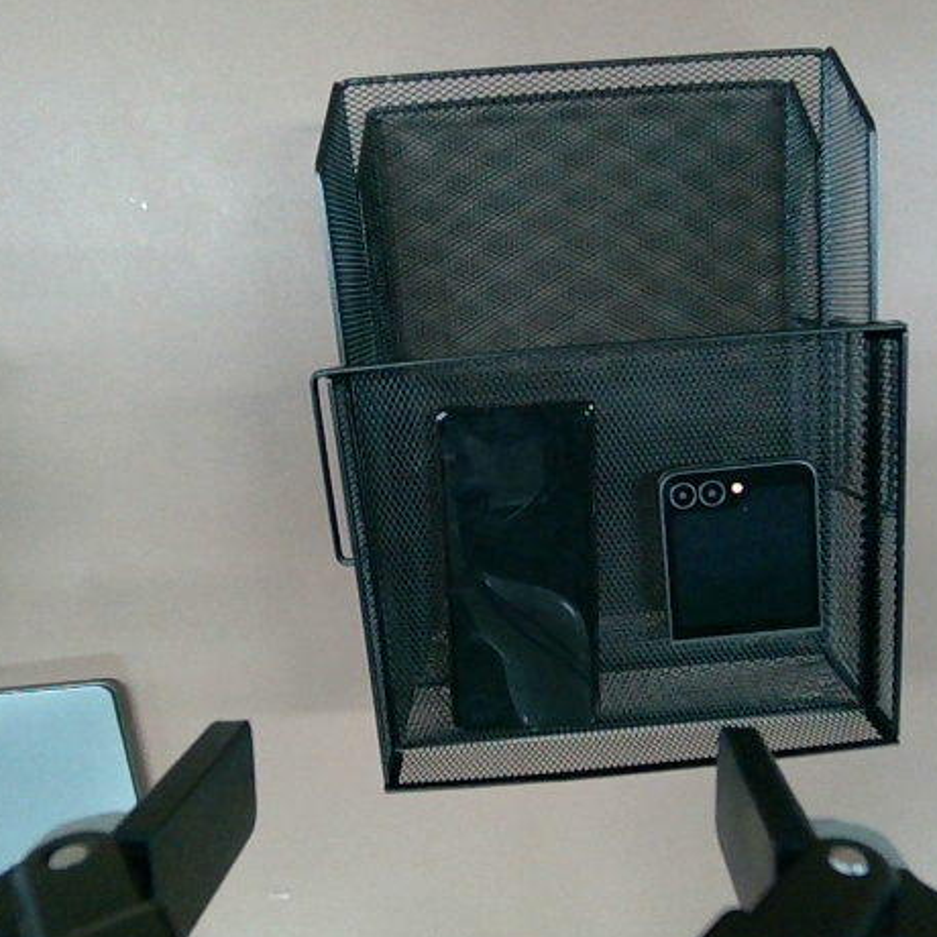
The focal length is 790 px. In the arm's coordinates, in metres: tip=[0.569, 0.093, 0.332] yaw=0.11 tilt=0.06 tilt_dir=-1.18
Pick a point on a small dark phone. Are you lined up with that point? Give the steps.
Small dark phone: pixel (514, 461)
Spot straight below the gripper: (509, 517)
Gap right in the image ~ 0.003 m
Gap up in the image ~ 0.026 m
Image right, in the arm's axes = (cos(yaw), sin(yaw)) = (cos(0.11), sin(0.11)) = (0.994, 0.110)
Image up, in the arm's axes = (-sin(yaw), cos(yaw)) = (-0.110, 0.994)
Move = gap right * image right + gap up * image up = 0.003 * (0.994, 0.110) + 0.026 * (-0.110, 0.994) = (0.000, 0.026) m
Target = tip + move = (0.569, 0.093) + (0.000, 0.026) = (0.569, 0.119) m
Length of the move = sqrt(0.000**2 + 0.026**2) = 0.026 m
Lined up (within 0.02 m)? 0.026 >= 0.02, so no
